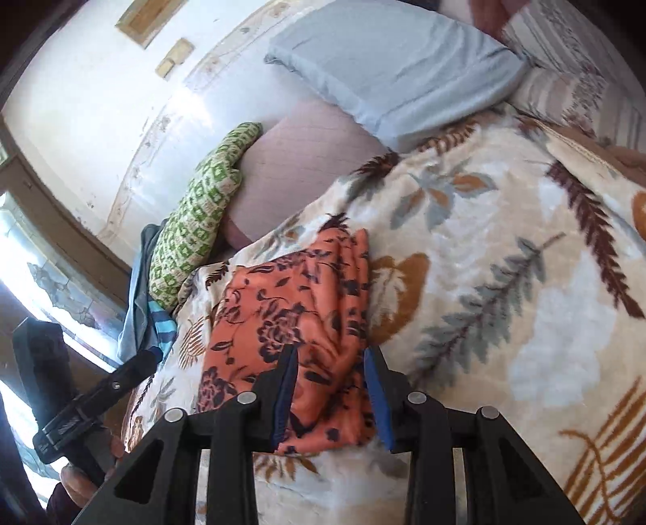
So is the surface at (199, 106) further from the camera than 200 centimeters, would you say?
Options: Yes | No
No
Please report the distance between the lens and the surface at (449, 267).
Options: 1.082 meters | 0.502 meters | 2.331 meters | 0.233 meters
0.233 meters
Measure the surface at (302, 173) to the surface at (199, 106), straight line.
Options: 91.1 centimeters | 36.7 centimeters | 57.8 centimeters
57.8 centimeters
